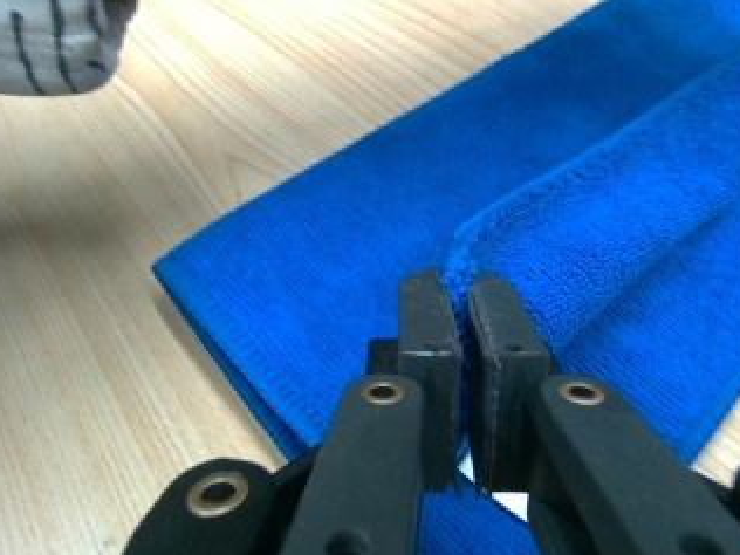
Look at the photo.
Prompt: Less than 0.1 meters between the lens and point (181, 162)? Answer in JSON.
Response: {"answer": false}

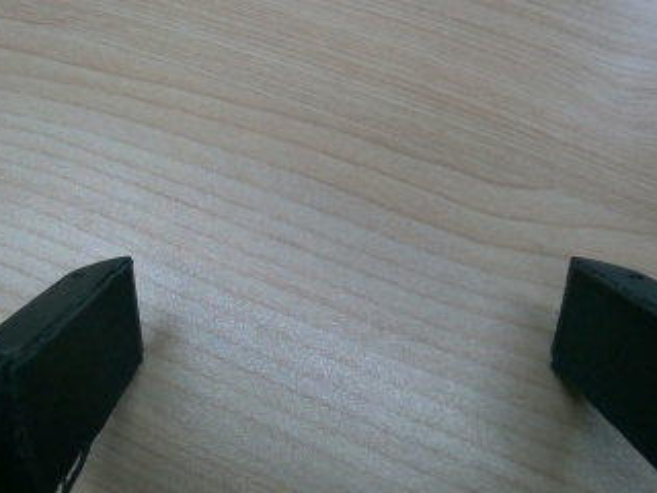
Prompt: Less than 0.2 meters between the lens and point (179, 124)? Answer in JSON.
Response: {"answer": true}

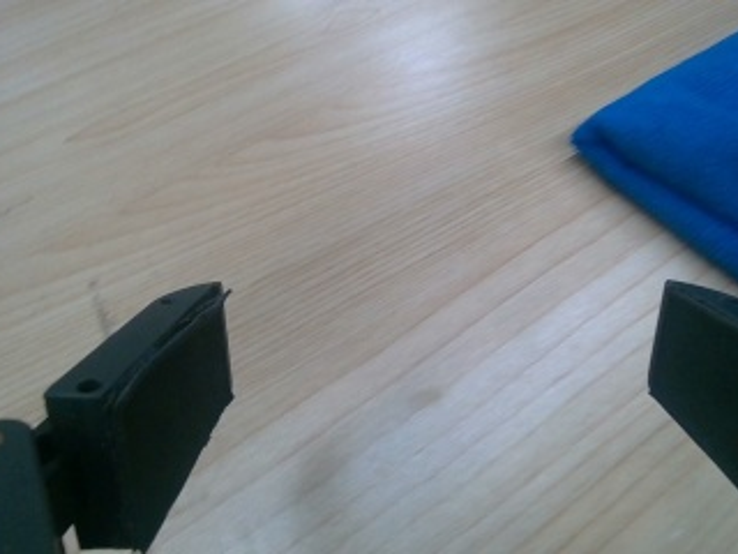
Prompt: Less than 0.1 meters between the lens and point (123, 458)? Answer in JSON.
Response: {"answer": true}

